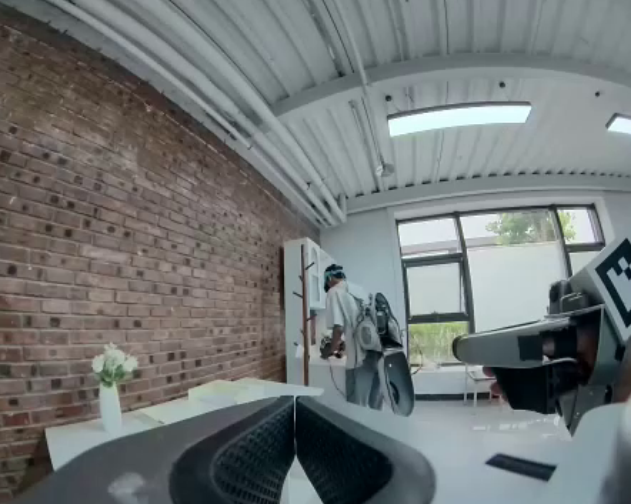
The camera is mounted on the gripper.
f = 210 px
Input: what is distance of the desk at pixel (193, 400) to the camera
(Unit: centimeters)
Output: 80.4 cm
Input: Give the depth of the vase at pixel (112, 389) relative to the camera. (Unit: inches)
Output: 17.8 in
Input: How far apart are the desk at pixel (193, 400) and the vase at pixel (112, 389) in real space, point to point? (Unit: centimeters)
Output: 46.0 cm
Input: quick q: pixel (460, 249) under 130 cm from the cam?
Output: no
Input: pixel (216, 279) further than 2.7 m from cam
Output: no
